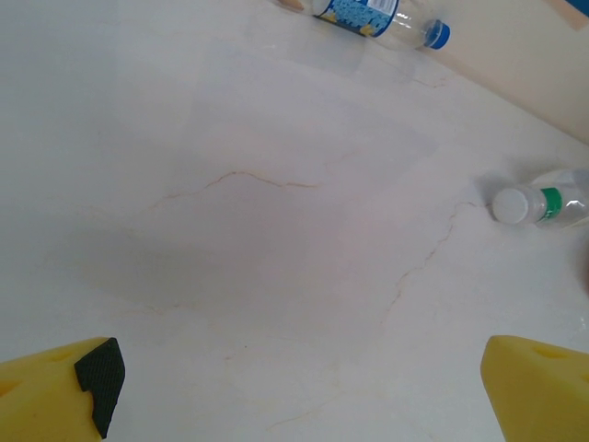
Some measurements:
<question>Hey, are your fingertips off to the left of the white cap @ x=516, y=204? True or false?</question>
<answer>True.</answer>
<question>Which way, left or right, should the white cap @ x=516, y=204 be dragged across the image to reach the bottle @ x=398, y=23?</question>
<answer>Left.</answer>
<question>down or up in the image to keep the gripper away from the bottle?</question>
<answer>Down.</answer>
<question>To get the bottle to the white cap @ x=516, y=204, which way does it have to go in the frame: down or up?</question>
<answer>Down.</answer>
